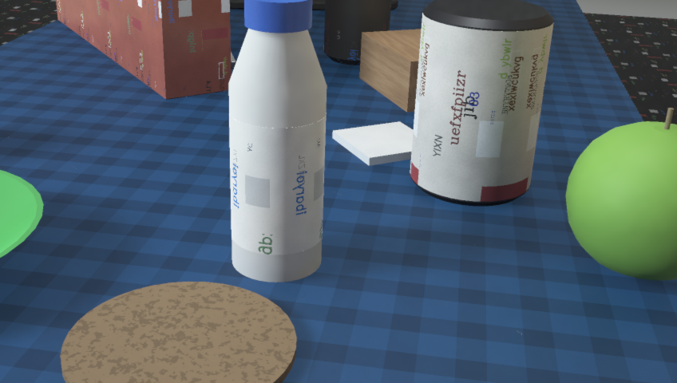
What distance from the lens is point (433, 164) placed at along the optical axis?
478 mm

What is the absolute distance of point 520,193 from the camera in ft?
1.59

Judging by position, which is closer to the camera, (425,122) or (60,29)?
(425,122)

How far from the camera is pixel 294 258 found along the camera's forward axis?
39.2 centimetres

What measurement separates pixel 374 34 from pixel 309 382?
424 mm

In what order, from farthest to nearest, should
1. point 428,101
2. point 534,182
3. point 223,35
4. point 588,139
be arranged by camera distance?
1. point 223,35
2. point 588,139
3. point 534,182
4. point 428,101

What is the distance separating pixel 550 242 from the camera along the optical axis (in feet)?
1.45

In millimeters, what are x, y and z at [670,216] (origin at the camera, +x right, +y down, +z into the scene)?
(149, 11, 367)

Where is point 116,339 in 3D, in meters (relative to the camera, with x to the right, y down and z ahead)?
(-0.092, 0.062, 0.340)

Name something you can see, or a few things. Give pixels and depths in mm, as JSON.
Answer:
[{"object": "tile", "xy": [378, 142], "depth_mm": 556}, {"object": "can", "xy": [479, 99], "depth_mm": 451}]

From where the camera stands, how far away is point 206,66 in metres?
0.65

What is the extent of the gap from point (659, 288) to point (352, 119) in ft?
0.91

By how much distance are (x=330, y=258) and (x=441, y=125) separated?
0.352ft

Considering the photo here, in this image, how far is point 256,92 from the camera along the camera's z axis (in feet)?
1.17

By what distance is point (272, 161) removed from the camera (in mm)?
368

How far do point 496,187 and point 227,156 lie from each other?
17.8 centimetres

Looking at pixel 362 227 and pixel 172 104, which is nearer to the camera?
pixel 362 227

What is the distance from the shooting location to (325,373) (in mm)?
330
